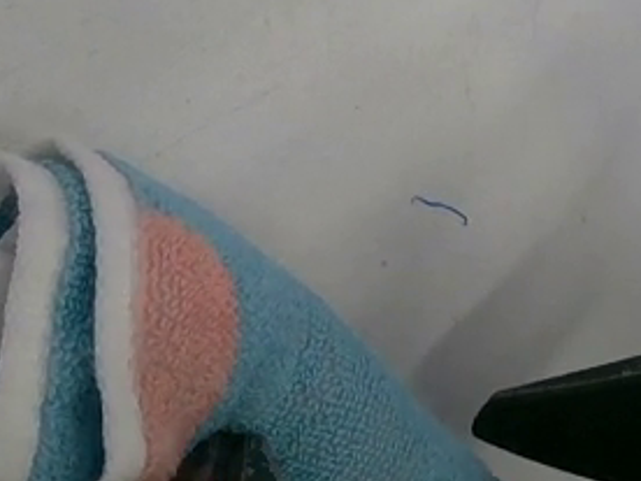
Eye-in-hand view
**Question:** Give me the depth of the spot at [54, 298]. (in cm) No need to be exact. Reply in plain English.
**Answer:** The depth of the spot at [54, 298] is 11 centimetres.

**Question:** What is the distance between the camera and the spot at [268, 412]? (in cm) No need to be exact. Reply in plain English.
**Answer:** Measured from the camera, the spot at [268, 412] is 14 centimetres away.

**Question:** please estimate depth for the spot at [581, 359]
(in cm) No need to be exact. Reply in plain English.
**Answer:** The distance from the camera to the spot at [581, 359] comes out to 29 centimetres.

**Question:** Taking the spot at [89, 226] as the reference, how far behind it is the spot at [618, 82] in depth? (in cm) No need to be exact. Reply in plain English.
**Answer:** Behind the spot at [89, 226], at a greater camera distance, sits the spot at [618, 82], by 17 centimetres.

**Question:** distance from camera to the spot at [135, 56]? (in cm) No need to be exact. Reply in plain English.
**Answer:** From the lens, the spot at [135, 56] is about 16 centimetres away.

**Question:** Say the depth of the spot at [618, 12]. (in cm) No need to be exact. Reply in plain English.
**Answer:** From the look of it, the spot at [618, 12] is 29 centimetres from the camera.

